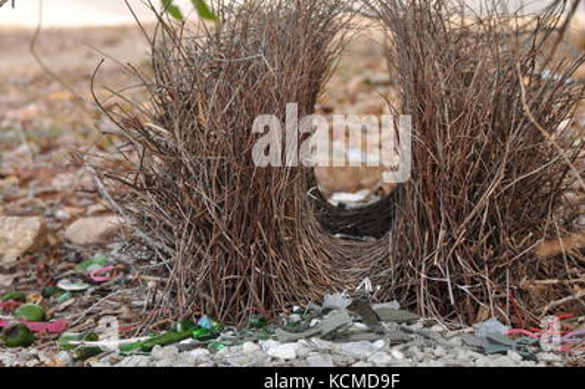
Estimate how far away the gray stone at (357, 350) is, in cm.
221.1
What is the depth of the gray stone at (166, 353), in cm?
227.0
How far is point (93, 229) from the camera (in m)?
3.473
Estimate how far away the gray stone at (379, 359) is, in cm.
215.4
